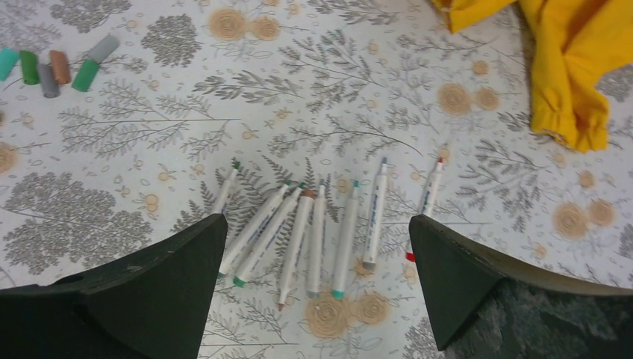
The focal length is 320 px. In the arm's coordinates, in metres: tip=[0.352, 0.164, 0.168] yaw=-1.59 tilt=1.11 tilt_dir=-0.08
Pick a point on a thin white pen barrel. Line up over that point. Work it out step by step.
Thin white pen barrel: at (313, 288)
Spot straight below the gripper: (301, 240)
Error right in the image ≈ 0.011 m
Error up in the image ≈ -0.043 m
Image right, in the arm's axes = (cos(yaw), sin(yaw)) = (cos(-1.59), sin(-1.59)) = (-0.019, -1.000)
Image up, in the arm's axes = (-sin(yaw), cos(yaw)) = (1.000, -0.019)
Move = error right * image right + error up * image up = 0.011 * (-0.019, -1.000) + (-0.043) * (1.000, -0.019) = (-0.043, -0.010) m
Target = tip + move = (0.352, 0.164) + (-0.043, -0.010) = (0.309, 0.154) m
Distance to move = sqrt((-0.043)^2 + (-0.010)^2) = 0.044 m
Lined up already (within 0.02 m)? 0.044 >= 0.02, so no
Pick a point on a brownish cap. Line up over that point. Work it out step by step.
Brownish cap: at (58, 56)
Spot straight below the gripper: (301, 240)
Error right in the image ≈ -0.237 m
Error up in the image ≈ 0.173 m
Image right, in the arm's axes = (cos(yaw), sin(yaw)) = (cos(-1.59), sin(-1.59)) = (-0.019, -1.000)
Image up, in the arm's axes = (-sin(yaw), cos(yaw)) = (1.000, -0.019)
Move = error right * image right + error up * image up = -0.237 * (-0.019, -1.000) + 0.173 * (1.000, -0.019) = (0.178, 0.234) m
Target = tip + move = (0.352, 0.164) + (0.178, 0.234) = (0.530, 0.398) m
Distance to move = sqrt(0.178^2 + 0.234^2) = 0.294 m
Lined up already (within 0.02 m)? 0.294 >= 0.02, so no
